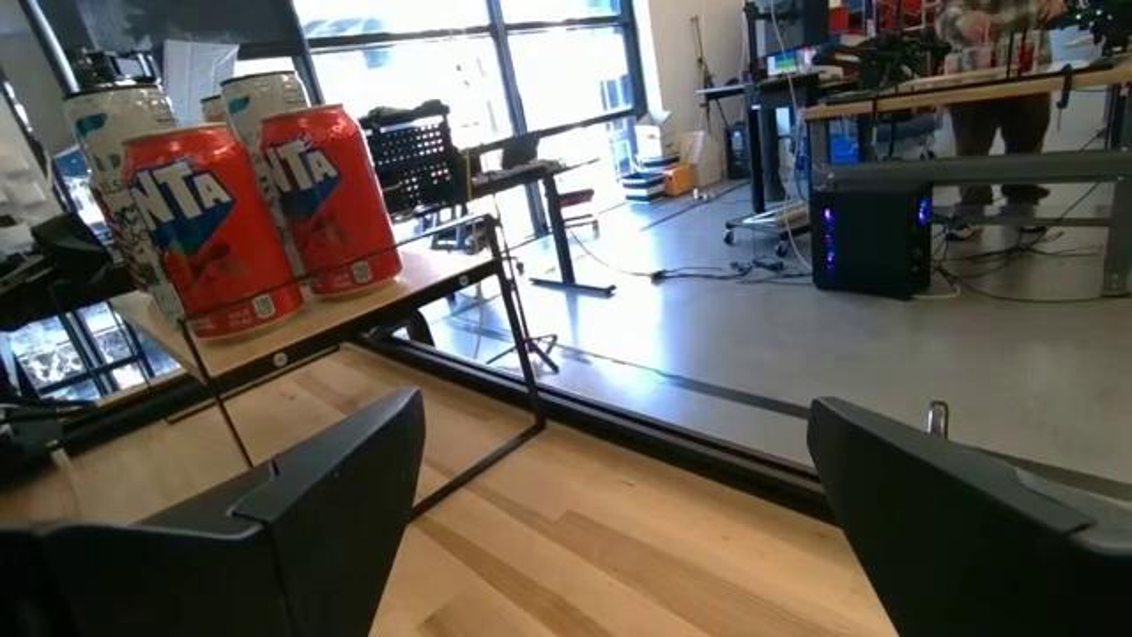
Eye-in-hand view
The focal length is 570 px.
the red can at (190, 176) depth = 31 centimetres.
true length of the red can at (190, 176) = 12 centimetres.
